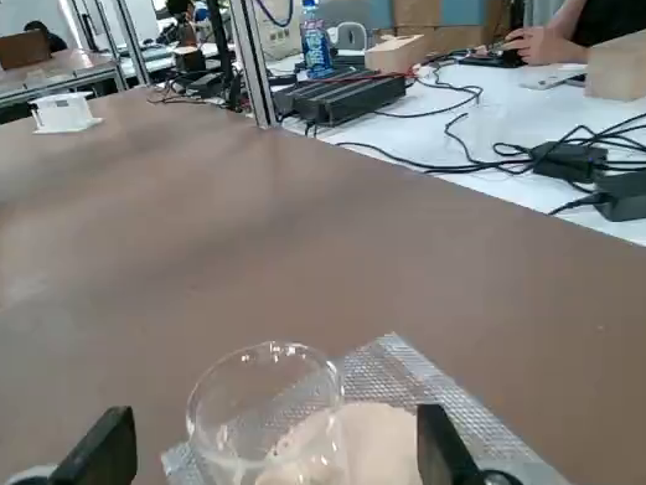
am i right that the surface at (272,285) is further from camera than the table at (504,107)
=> No
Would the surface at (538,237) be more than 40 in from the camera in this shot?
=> No
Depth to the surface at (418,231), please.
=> The depth is 58.6 cm.
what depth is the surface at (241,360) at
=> Around 21.6 cm.
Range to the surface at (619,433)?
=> 31.6 cm or so.
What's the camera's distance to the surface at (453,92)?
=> Roughly 112.2 cm.
